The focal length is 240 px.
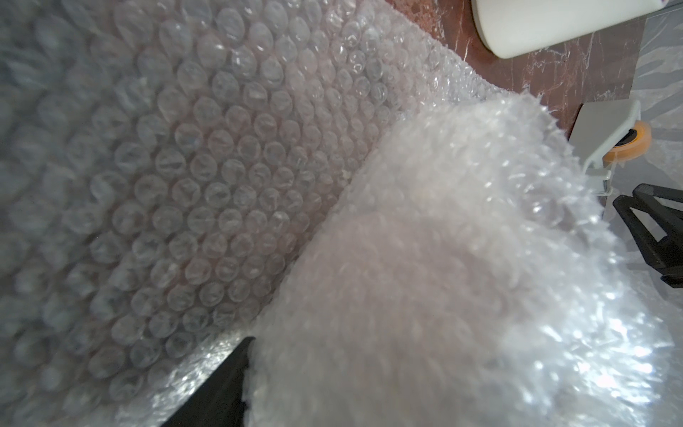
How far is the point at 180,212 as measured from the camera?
0.291 feet

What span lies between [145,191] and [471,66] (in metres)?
0.212

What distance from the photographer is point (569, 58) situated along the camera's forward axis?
276mm

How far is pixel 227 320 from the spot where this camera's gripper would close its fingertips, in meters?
0.050

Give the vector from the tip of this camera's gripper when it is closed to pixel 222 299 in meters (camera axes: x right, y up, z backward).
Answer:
(-0.050, 0.016, -0.006)

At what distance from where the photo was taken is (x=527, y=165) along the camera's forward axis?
0.066m

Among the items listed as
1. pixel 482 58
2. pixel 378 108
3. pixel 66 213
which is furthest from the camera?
pixel 482 58

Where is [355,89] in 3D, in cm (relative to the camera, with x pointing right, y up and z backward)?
(0.8, 5.7, -12.0)

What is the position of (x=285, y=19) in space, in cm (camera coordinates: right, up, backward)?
(-2.2, 7.3, -9.7)

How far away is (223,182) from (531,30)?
205 mm

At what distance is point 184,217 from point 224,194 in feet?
0.054

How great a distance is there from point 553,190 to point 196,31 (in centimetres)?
12.1

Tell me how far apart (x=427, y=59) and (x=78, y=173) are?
0.172 meters

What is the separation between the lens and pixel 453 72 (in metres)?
0.165

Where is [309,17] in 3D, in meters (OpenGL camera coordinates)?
(-0.013, 0.078, -0.102)

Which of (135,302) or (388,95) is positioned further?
(388,95)

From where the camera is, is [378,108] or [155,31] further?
[378,108]

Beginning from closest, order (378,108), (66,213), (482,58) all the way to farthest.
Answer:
1. (66,213)
2. (378,108)
3. (482,58)

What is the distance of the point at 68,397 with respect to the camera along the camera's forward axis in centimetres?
7.9

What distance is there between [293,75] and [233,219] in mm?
62

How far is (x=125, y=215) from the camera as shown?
0.080 metres

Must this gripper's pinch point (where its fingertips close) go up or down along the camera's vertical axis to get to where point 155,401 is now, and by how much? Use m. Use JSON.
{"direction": "down", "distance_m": 0.019}

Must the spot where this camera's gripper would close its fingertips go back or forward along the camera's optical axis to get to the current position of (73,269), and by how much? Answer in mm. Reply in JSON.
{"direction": "back", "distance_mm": 20}

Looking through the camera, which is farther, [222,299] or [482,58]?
[482,58]

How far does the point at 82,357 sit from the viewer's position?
8.0 cm

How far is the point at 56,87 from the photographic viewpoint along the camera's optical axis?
0.068 metres

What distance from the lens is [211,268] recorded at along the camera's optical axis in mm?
98
